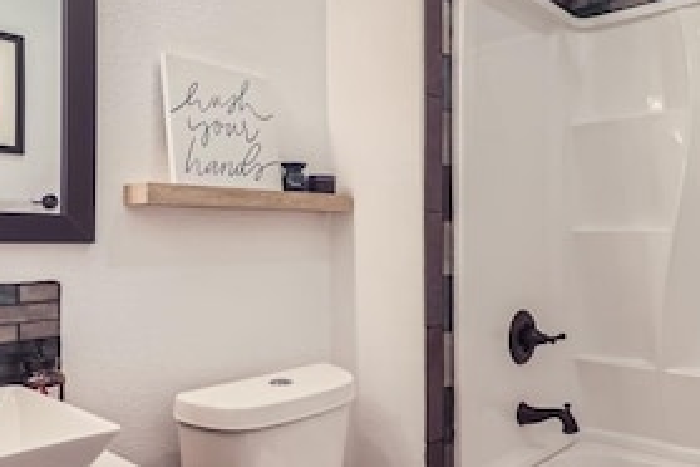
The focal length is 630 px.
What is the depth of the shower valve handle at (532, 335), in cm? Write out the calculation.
Endpoints: (514, 363), (564, 332)
Real size ~ 19.4 cm
Apparent size = sqrt((564 - 514)**2 + (363 - 332)**2) = 59 px
Depth = focal length * real size / apparent size = 630 * 19.4 / 59 = 207.2 cm
